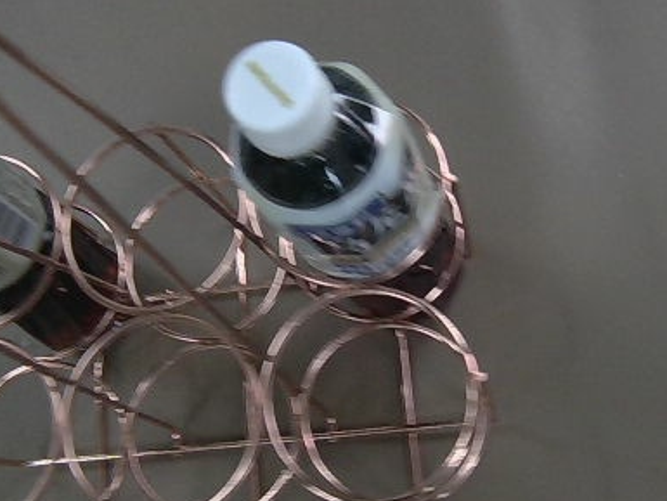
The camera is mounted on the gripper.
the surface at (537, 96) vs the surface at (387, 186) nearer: the surface at (387, 186)
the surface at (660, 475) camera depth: 38.2 cm
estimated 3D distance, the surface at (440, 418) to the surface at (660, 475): 11.3 cm
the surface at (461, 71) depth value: 47.3 cm
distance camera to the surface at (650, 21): 45.7 cm
